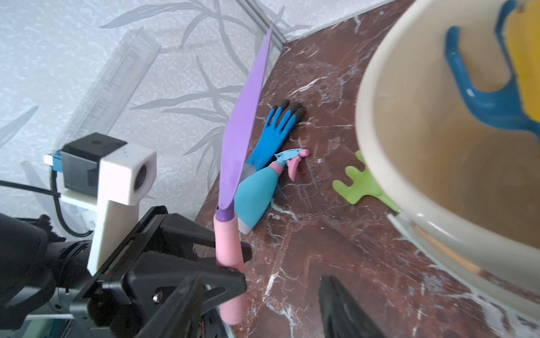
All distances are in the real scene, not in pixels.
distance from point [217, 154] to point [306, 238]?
0.489m

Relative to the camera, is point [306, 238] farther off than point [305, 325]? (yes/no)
Yes

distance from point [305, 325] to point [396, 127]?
0.284m

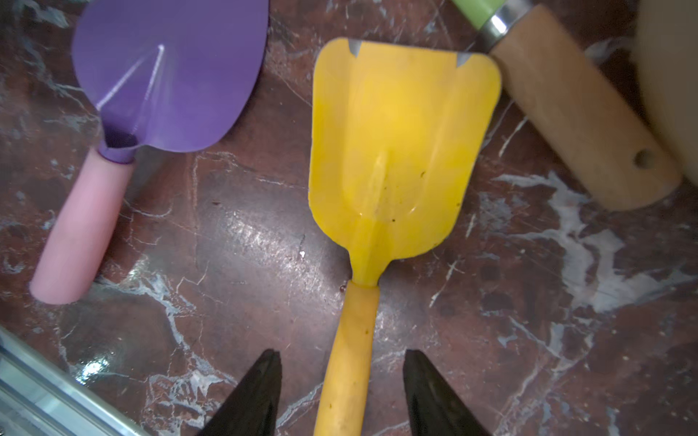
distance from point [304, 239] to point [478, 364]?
0.115m

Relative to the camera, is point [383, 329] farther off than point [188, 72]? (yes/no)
Yes

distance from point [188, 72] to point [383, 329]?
0.155m

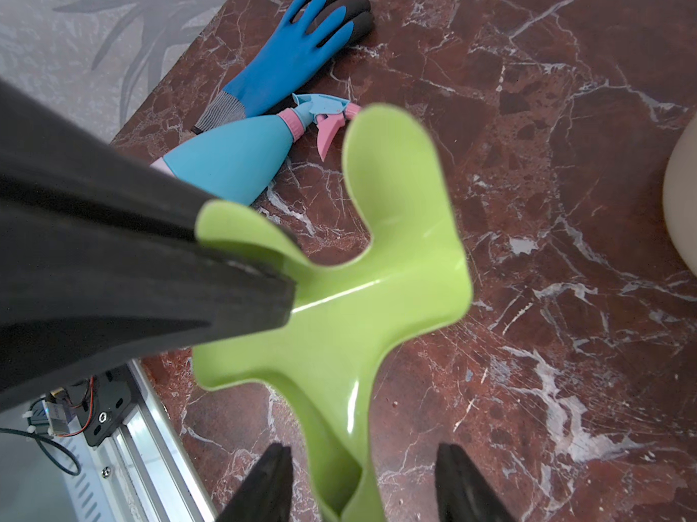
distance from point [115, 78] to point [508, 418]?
0.682m

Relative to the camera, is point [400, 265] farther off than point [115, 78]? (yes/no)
No

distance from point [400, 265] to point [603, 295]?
0.245m

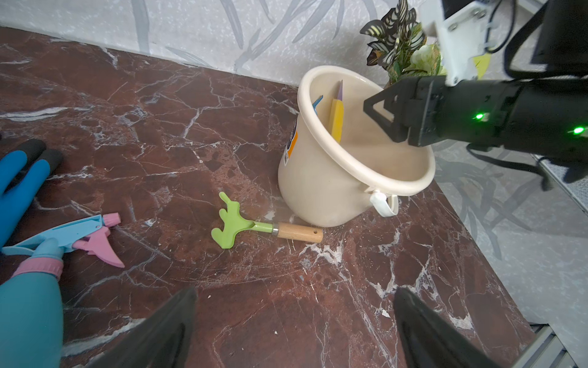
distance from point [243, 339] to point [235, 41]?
0.567m

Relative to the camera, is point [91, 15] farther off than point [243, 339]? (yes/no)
Yes

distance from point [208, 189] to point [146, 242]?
0.107m

